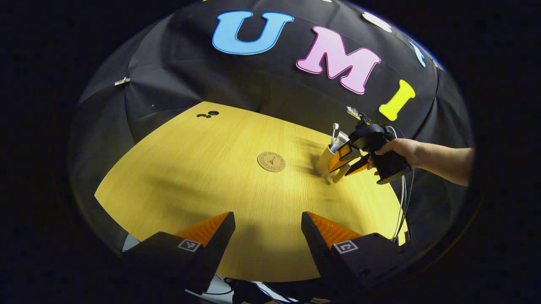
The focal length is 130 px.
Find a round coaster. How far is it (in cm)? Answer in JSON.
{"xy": [271, 161], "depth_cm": 40.5}
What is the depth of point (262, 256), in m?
0.18
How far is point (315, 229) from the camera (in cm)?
10.5
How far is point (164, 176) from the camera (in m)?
0.24
